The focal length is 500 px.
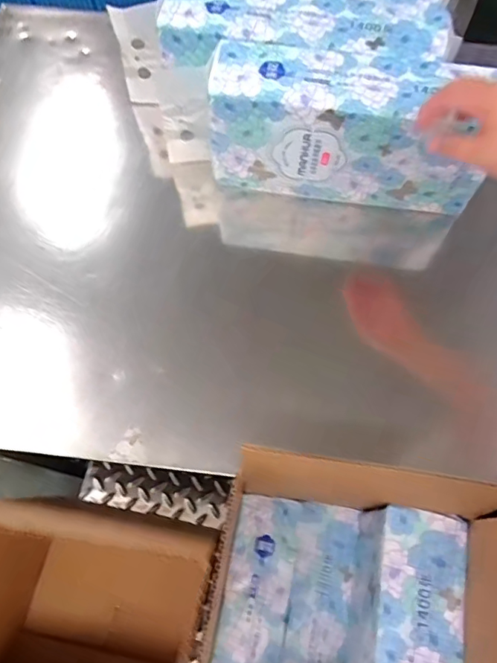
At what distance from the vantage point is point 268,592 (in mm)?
657

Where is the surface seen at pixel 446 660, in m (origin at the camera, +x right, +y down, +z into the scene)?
(0.200, 0.333, 0.496)

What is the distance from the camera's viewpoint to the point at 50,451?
0.587 metres

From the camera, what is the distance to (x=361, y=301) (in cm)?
83.0

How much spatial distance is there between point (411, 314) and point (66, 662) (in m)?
0.743

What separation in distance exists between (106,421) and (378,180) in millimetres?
459

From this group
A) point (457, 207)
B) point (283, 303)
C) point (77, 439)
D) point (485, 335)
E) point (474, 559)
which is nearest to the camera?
point (474, 559)

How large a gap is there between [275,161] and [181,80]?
14.7 centimetres

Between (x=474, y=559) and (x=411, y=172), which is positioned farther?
(x=411, y=172)

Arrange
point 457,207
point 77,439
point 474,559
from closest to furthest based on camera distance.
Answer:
point 474,559 < point 77,439 < point 457,207

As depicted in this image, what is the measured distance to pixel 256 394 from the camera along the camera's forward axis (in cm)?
62.1

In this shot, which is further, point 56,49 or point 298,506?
point 56,49

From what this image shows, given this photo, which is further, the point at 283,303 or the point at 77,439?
the point at 283,303

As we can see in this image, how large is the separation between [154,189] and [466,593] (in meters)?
0.732

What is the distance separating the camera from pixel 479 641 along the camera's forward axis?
0.476 metres

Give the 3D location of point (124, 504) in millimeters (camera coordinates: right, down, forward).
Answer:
(-212, 297, 848)

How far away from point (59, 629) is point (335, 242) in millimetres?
742

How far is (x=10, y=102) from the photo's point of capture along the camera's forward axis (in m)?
0.802

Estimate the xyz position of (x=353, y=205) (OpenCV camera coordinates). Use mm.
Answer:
(147, -177, 717)

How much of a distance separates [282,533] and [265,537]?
2.4 cm

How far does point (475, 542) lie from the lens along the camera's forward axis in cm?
50.6

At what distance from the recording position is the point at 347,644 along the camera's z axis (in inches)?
24.15

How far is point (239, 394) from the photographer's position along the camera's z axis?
61.9 centimetres
